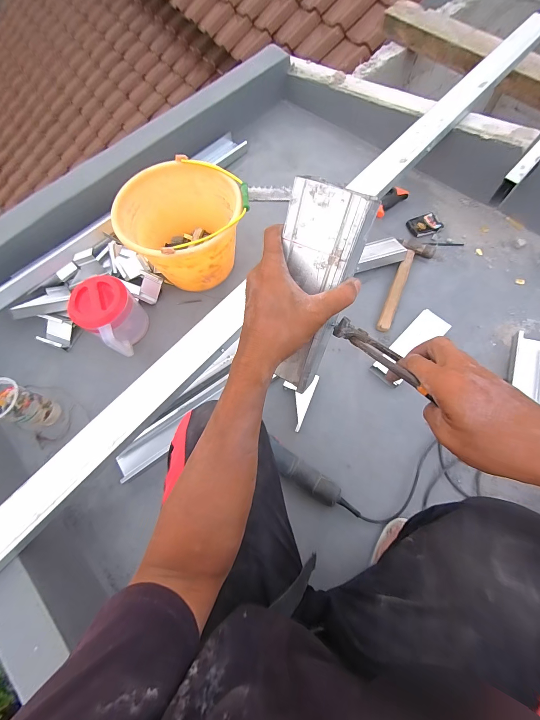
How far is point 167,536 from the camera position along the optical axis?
0.907ft

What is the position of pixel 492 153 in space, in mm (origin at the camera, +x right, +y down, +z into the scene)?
(629, -586, 827)

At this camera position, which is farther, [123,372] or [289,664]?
[123,372]

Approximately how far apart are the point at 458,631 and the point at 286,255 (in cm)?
36.4

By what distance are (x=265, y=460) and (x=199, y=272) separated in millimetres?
542

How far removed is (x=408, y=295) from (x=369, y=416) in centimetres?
37.0

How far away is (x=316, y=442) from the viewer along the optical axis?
701mm

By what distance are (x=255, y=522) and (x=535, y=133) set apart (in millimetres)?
1187

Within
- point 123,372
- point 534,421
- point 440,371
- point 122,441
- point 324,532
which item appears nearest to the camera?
point 534,421

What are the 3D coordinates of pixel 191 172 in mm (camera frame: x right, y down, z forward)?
(-207, -493, 766)

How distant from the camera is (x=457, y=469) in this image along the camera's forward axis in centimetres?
66.0

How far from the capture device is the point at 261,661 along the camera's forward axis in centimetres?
27.4

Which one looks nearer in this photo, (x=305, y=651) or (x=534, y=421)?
(x=534, y=421)

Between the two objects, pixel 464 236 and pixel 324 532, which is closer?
pixel 324 532

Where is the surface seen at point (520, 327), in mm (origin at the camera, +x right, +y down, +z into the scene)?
(659, -85, 768)

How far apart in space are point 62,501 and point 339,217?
2.042 ft

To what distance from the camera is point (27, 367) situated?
2.506ft

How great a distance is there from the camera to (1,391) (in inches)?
24.95

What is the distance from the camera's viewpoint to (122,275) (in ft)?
2.676

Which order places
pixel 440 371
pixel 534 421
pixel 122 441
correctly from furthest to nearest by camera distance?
pixel 122 441 > pixel 440 371 > pixel 534 421

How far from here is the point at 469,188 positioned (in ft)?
3.025

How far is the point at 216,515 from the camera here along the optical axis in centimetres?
28.2

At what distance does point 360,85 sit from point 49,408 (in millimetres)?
1384
